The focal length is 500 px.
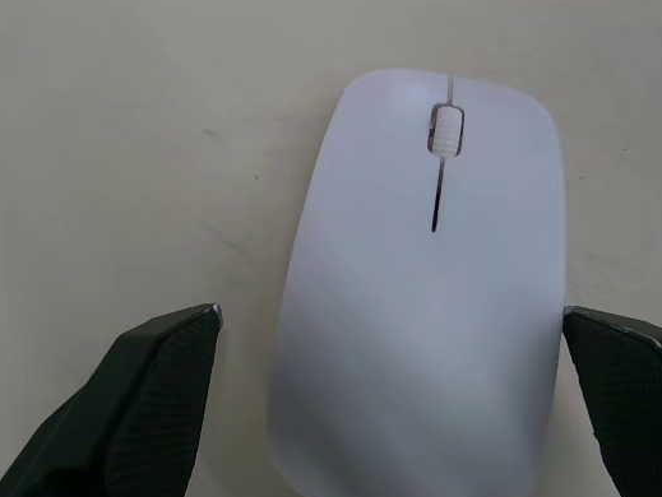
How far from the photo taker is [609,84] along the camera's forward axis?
0.481ft

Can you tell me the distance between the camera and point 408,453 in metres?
0.081

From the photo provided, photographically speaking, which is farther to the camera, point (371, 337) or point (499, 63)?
point (499, 63)

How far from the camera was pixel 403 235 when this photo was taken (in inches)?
3.80

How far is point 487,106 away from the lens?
0.377ft

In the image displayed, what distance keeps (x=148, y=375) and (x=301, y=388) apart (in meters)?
0.027

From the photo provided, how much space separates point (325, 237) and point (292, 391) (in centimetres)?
3.0

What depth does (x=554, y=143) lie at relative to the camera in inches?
4.53

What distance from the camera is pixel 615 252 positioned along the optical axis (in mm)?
120

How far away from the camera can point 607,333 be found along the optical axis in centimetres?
8.4

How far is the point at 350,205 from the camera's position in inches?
3.99

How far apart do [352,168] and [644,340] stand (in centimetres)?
6.2

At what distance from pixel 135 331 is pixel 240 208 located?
57 mm

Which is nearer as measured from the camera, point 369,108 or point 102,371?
point 102,371

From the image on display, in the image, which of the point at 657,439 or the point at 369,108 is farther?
the point at 369,108

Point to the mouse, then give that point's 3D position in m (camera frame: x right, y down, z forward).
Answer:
(427, 296), at (0.017, 0.009, 0.089)

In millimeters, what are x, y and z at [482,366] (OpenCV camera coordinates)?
(26, 20, 85)

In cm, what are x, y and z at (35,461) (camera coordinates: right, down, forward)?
(-3.5, 2.5, 5.8)
